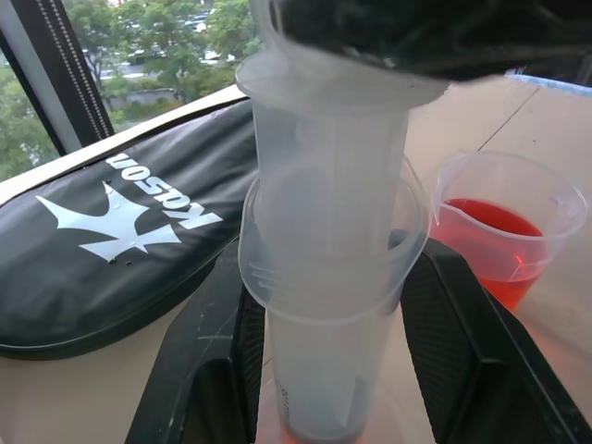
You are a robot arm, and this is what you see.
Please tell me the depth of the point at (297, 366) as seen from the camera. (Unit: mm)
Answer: 86
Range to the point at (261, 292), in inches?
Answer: 2.7
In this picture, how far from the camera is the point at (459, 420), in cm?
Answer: 6.4
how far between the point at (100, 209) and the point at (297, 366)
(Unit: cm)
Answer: 27.1
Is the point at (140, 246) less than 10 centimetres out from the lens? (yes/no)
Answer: No
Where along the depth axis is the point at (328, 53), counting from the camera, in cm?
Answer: 6.4
